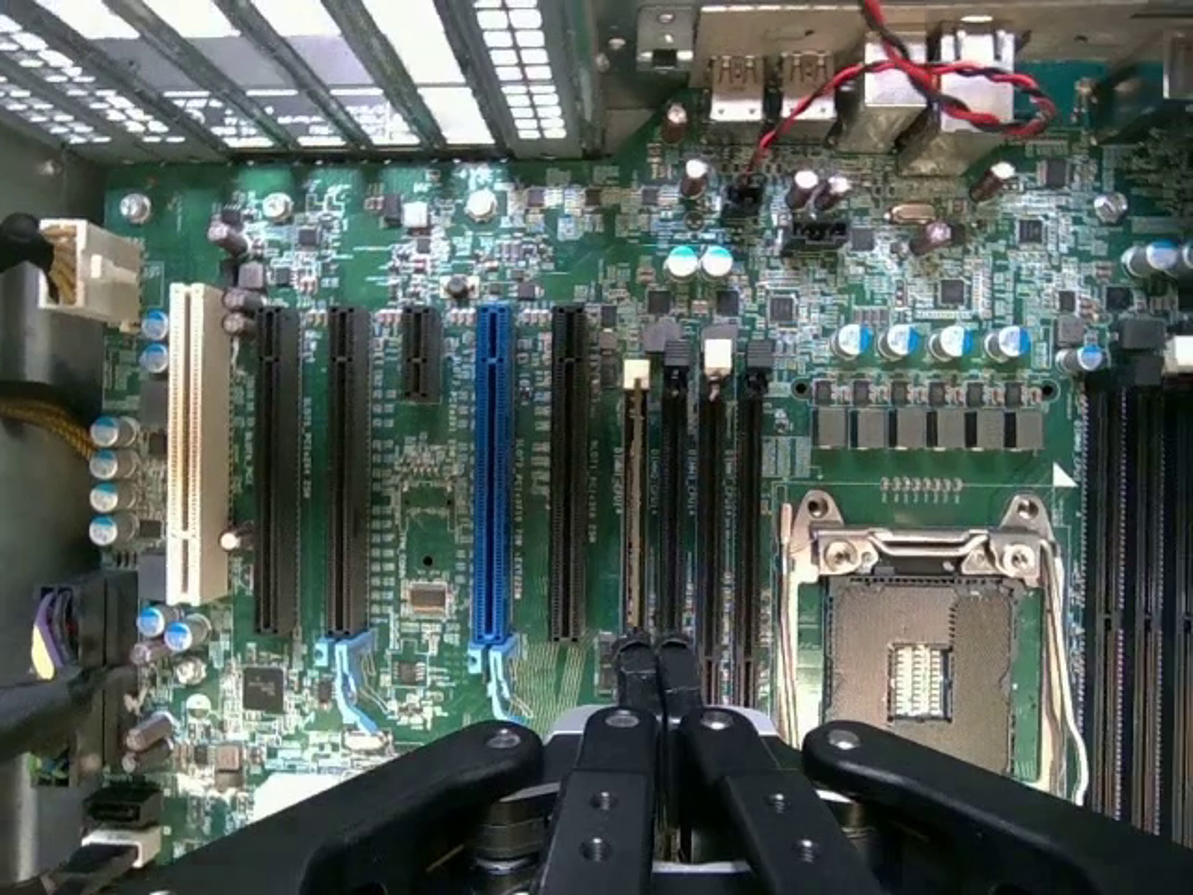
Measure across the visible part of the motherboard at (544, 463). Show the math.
Physical span ≈ 27.0 cm
Opposite edges: (99, 491), (1086, 430)
Span in the image = √((1086 - 99)² + (491 - 430)²) = 989 px
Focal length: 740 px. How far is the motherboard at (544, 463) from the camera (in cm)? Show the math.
Distance from the camera = focal length · physical span / span in the image = 740 · 27.0 / 989 = 20.2 cm
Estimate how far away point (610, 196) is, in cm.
20.2
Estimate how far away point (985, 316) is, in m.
0.197
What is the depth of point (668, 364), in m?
0.182
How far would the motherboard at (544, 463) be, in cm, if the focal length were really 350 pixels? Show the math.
Distance from the camera = focal length · physical span / span in the image = 350 · 27.0 / 989 = 9.6 cm
